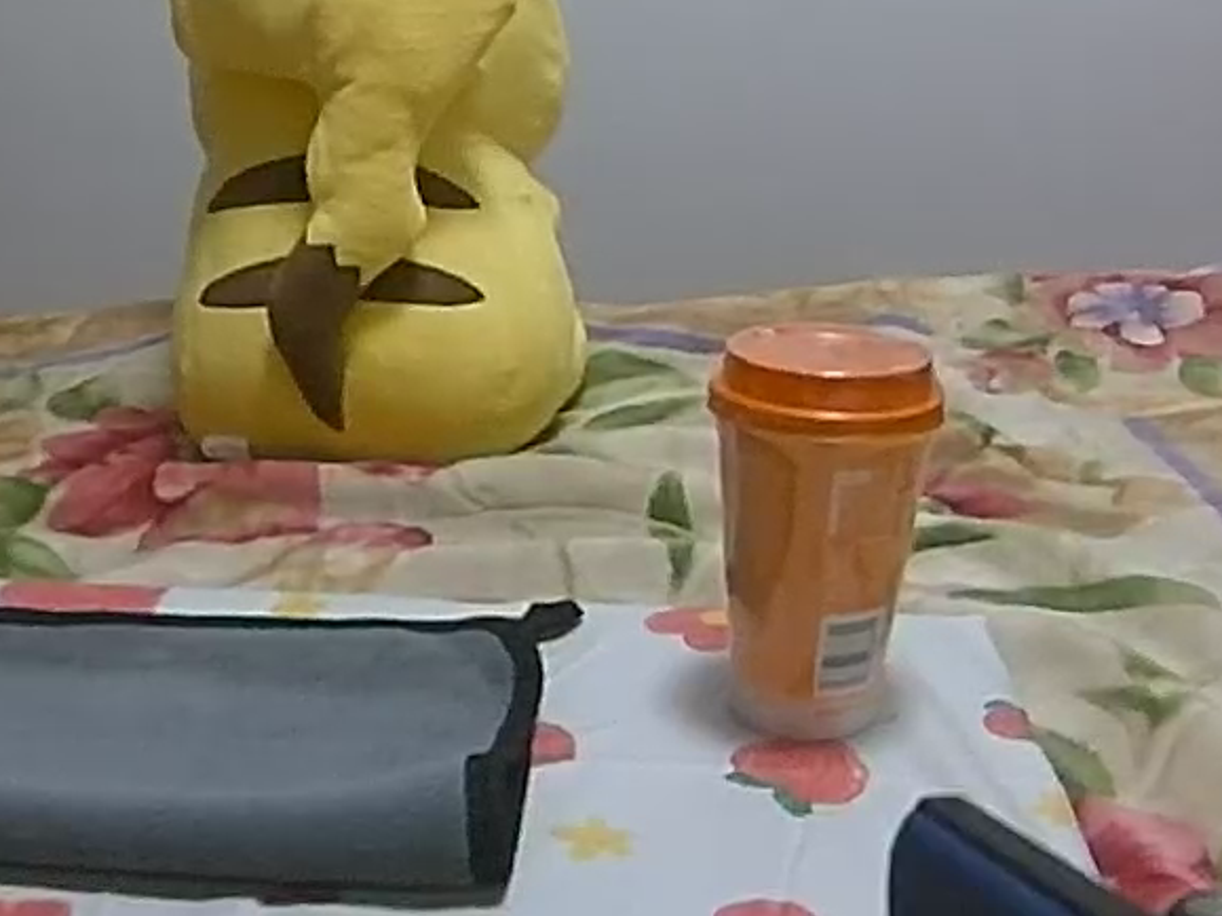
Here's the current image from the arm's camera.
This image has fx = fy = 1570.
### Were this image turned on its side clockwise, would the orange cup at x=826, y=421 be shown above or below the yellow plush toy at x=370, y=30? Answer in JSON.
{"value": "below"}

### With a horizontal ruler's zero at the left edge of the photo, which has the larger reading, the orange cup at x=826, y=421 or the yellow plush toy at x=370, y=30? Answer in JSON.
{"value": "the orange cup"}

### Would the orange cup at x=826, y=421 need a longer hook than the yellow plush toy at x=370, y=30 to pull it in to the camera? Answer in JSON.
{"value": "no"}

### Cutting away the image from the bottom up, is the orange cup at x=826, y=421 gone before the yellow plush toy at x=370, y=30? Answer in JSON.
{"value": "yes"}

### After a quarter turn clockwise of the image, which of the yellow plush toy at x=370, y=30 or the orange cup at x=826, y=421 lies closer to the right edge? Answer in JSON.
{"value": "the yellow plush toy"}

